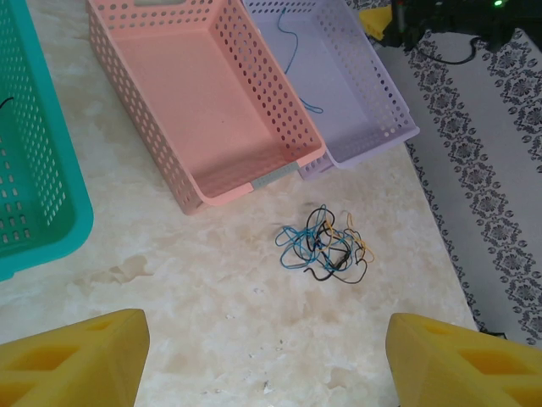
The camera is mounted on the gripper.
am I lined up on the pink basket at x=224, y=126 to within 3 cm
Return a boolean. false
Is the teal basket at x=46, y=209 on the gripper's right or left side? Left!
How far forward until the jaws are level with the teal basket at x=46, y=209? About 22 cm, forward only.
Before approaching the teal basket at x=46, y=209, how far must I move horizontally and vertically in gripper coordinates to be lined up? The gripper should go 22 cm to the left and 7 cm down.
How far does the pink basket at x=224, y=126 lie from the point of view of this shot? The depth is 49 cm.
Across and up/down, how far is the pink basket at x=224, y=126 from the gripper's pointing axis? To line the gripper up with the pink basket at x=224, y=126 in its own frame, it should move 6 cm to the left and 4 cm down.
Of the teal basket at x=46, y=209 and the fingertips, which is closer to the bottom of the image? The fingertips are closer to the bottom edge than the teal basket at x=46, y=209.
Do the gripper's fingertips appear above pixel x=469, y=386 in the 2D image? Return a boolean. True.
